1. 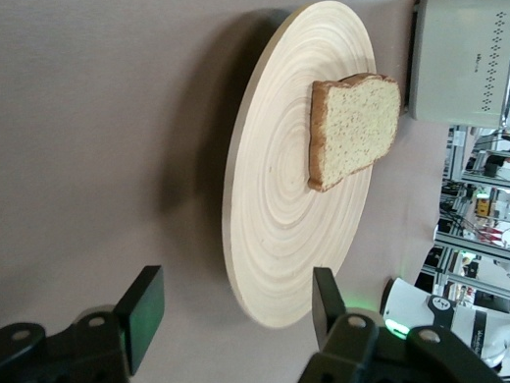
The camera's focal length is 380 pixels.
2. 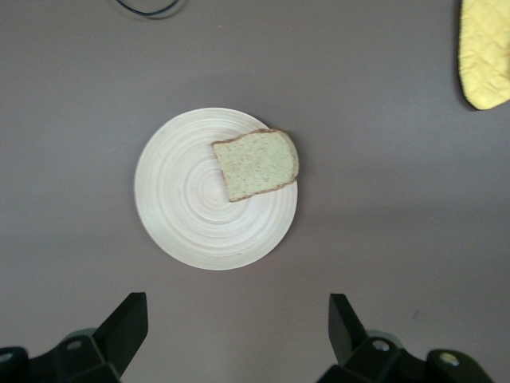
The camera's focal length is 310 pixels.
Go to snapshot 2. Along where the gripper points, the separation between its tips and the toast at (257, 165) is 39.4cm.
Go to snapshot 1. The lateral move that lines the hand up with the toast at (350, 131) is 10.7cm to the right.
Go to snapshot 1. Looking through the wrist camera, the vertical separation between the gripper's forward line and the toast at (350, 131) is 6.4cm up.
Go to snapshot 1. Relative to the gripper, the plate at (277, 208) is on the right.
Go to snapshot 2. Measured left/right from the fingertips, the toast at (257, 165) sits 0.9cm to the right.
